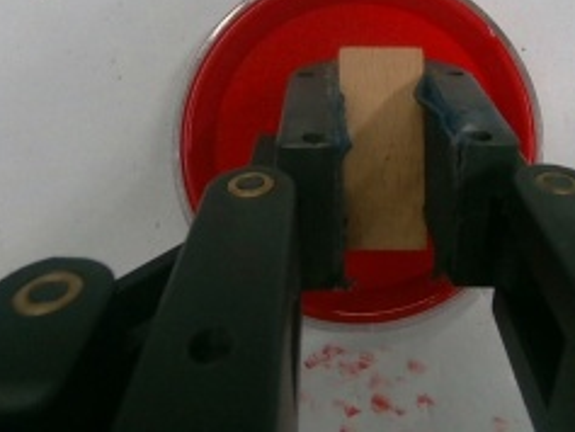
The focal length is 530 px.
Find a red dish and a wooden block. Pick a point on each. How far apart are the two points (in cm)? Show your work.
Red dish: at (340, 6), depth ≈ 11.8 cm
Wooden block: at (379, 71), depth ≈ 10.1 cm
Offset in the image plane ≈ 1.9 cm
Depth offset = 11.8 − 10.1 = 1.7 cm
Straight-line distance = √(offset in the image plane² + depth offset²) = √(1.9² + 1.7²) = 2.5 cm
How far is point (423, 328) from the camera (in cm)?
12.5
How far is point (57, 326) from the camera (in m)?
0.06
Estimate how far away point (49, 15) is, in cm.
13.0
